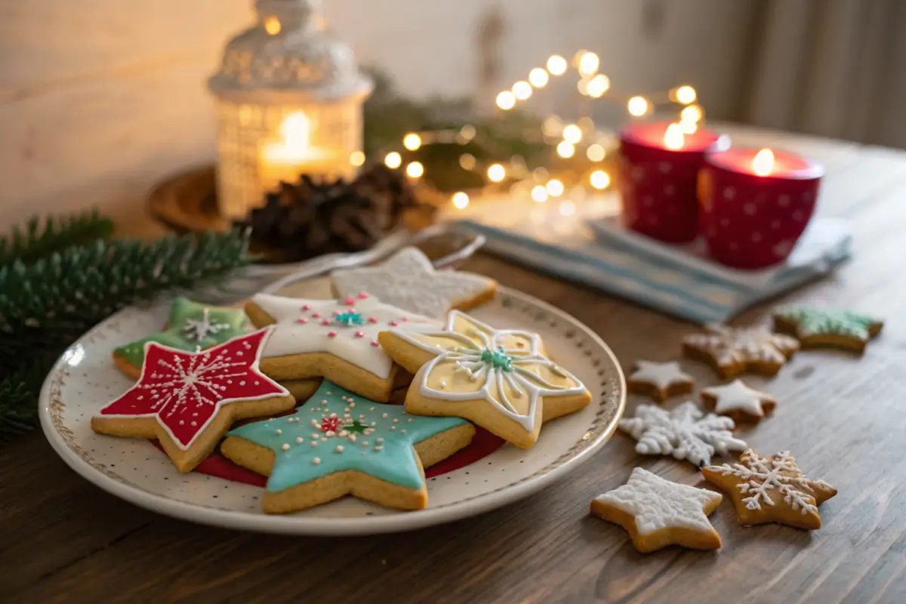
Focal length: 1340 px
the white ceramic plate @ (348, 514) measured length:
254 mm
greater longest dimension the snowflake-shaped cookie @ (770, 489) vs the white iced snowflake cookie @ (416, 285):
The white iced snowflake cookie
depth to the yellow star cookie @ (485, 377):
625 mm
